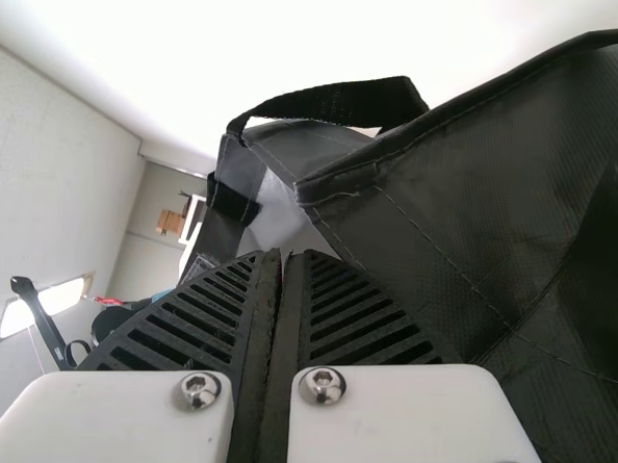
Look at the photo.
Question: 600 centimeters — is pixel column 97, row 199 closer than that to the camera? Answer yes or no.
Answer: Yes.

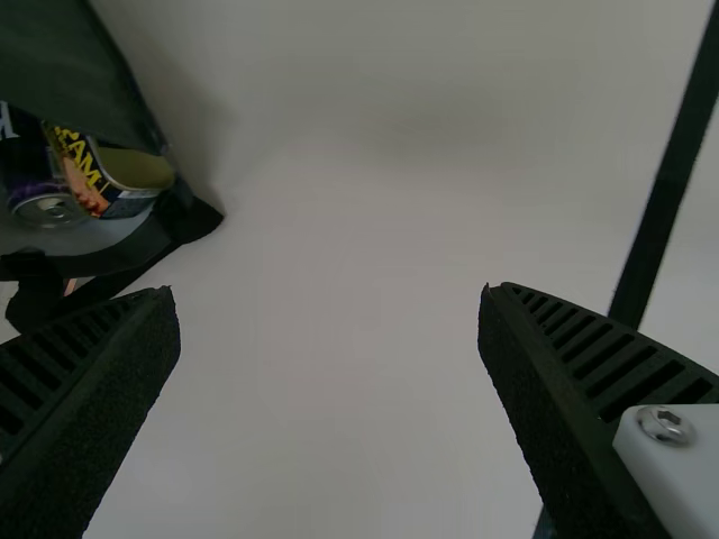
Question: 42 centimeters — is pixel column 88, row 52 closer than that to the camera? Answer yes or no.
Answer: Yes.

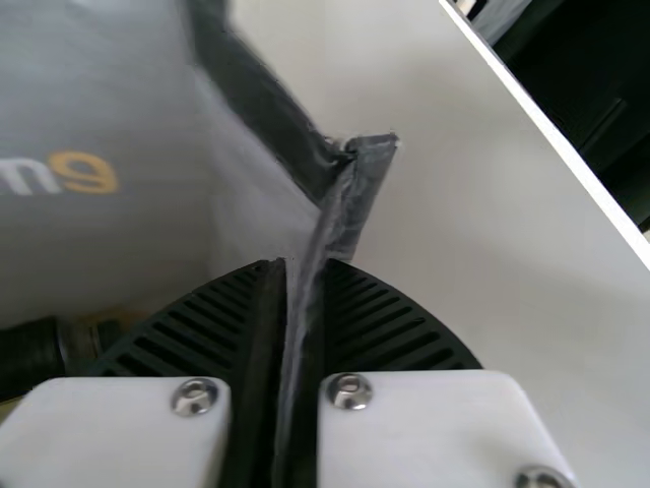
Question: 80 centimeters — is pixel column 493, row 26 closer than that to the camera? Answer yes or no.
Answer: Yes.

